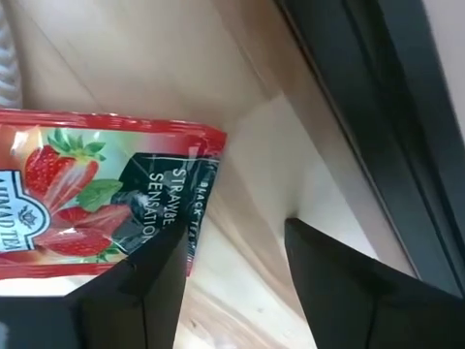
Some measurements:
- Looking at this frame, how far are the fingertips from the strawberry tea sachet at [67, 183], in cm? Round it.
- around 6 centimetres
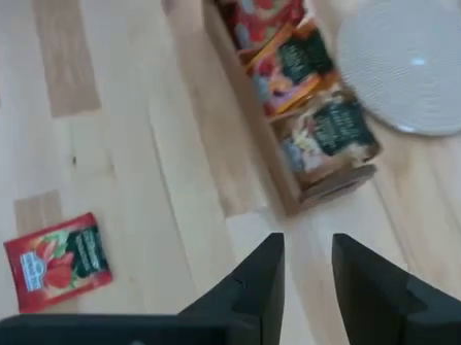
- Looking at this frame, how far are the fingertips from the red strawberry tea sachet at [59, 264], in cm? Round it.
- around 27 centimetres
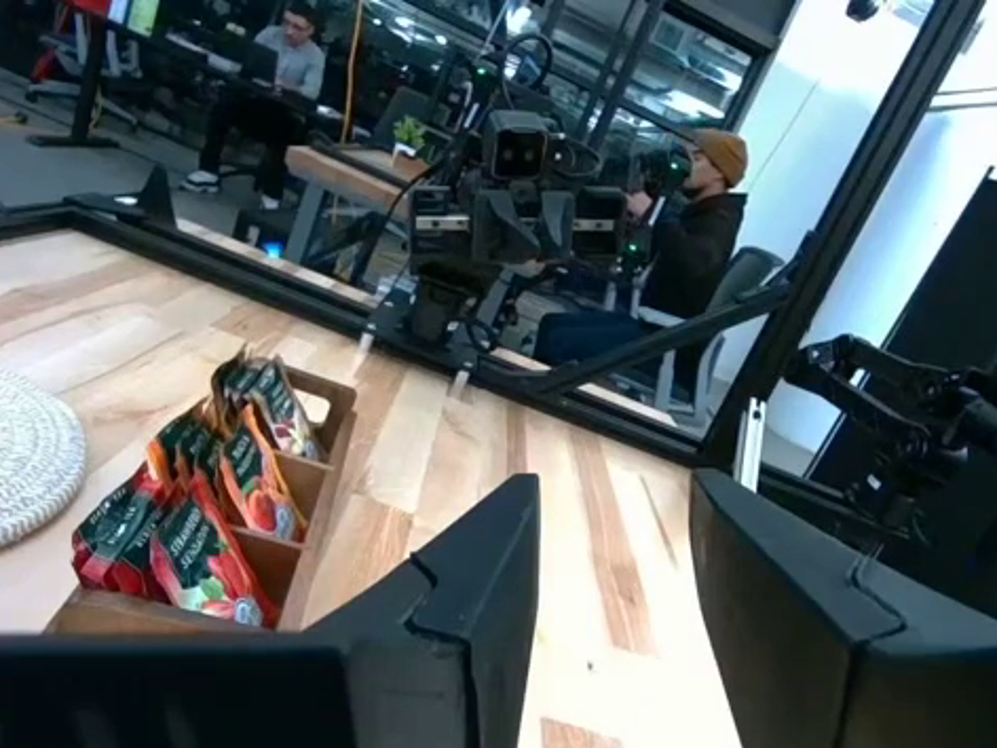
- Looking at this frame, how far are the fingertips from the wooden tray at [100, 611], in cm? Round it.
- around 20 centimetres
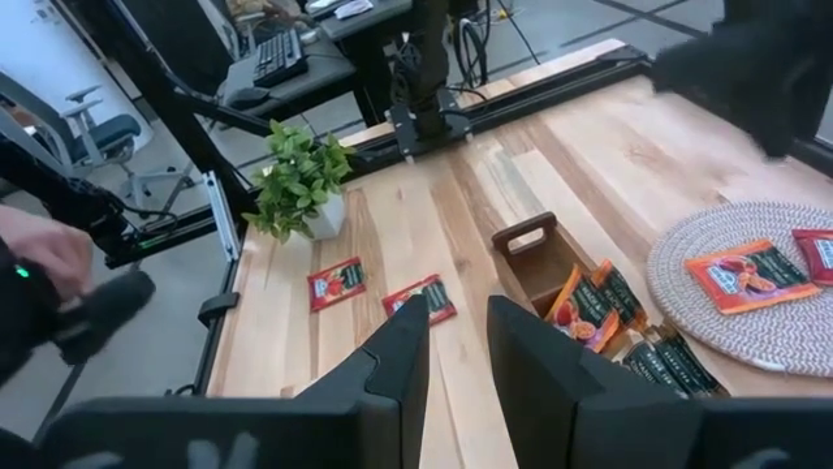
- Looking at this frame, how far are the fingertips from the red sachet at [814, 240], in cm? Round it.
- around 43 centimetres
